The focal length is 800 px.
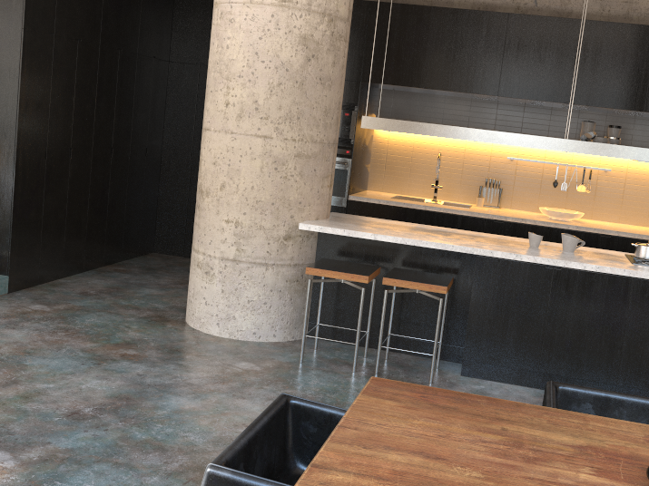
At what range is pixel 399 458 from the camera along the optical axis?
2405 millimetres

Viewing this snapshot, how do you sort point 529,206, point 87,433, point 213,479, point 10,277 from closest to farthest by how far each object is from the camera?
point 213,479
point 87,433
point 10,277
point 529,206

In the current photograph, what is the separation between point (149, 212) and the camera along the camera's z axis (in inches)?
359

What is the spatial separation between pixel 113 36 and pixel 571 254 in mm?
4794

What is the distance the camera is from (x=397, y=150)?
9.53 metres

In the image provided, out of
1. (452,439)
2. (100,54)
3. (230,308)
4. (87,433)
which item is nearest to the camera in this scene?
(452,439)

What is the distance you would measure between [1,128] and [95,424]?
3.32m

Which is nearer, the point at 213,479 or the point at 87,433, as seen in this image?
the point at 213,479

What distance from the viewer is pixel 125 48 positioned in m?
8.10

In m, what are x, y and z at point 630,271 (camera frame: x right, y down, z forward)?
(2.11, 0.20, 5.43)

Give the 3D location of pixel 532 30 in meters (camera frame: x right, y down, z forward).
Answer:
(2.11, -2.16, 8.01)

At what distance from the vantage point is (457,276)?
6083mm

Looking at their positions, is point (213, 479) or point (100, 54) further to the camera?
point (100, 54)

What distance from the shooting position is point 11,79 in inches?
260

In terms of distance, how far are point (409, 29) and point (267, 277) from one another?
141 inches

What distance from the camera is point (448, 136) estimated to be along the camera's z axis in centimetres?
586

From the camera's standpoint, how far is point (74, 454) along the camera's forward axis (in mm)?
3973

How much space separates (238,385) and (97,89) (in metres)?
3.82

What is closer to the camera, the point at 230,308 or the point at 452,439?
the point at 452,439

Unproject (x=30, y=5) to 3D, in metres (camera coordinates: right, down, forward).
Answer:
(-2.35, -1.90, 6.57)

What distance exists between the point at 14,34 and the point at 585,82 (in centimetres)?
528

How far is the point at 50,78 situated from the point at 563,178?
552 cm

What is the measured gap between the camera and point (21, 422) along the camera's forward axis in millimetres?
4286
